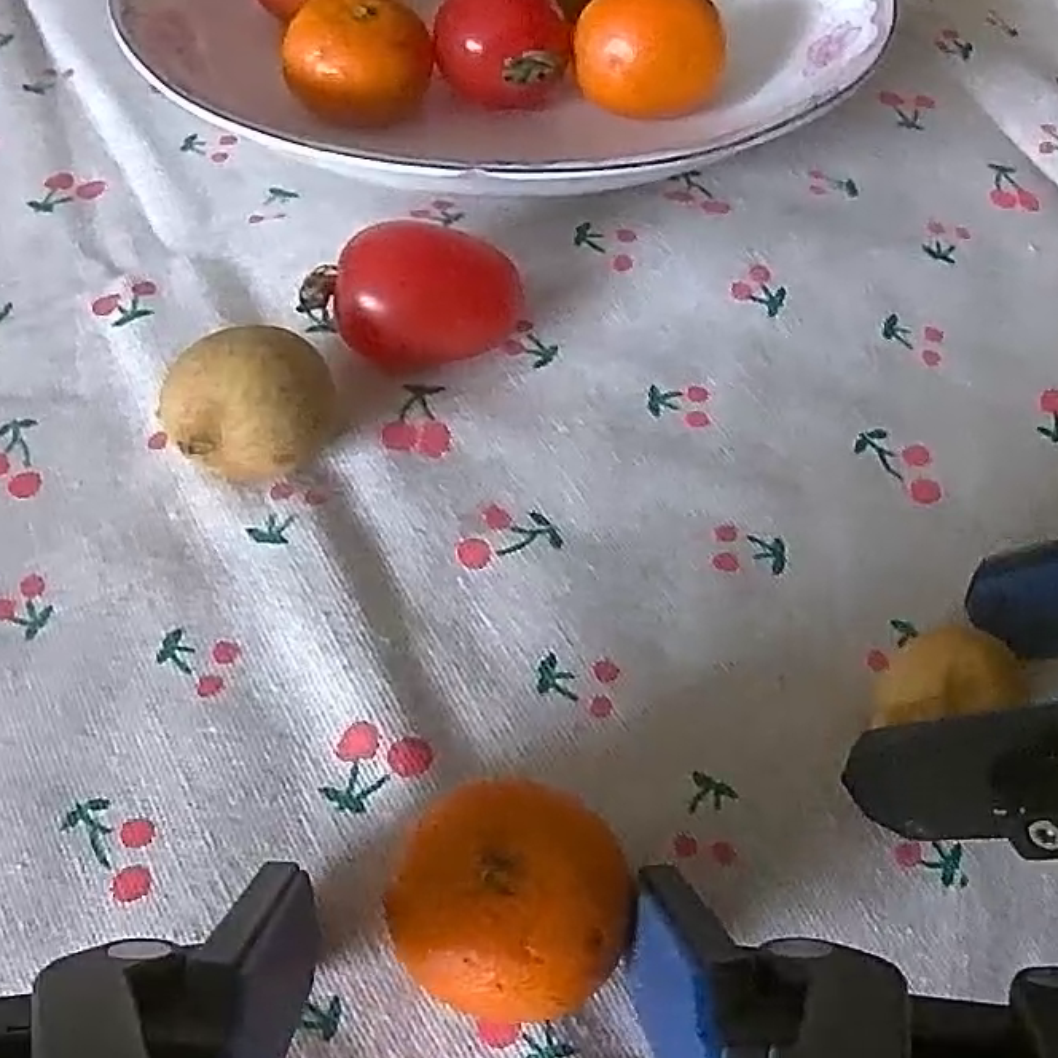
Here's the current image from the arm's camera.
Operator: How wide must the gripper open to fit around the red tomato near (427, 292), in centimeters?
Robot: My estimate is 3.2 cm.
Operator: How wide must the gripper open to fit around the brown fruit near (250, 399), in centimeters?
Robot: My estimate is 3.1 cm.
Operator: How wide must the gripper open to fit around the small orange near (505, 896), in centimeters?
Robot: My estimate is 3.2 cm.
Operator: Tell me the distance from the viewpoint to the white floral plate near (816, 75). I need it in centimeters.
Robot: The camera is 23.6 cm from the white floral plate near (816, 75).
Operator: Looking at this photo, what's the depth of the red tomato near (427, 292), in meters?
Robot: Depth: 0.206 m.
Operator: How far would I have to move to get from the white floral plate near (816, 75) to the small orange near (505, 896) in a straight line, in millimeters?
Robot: I'd say 196 mm.
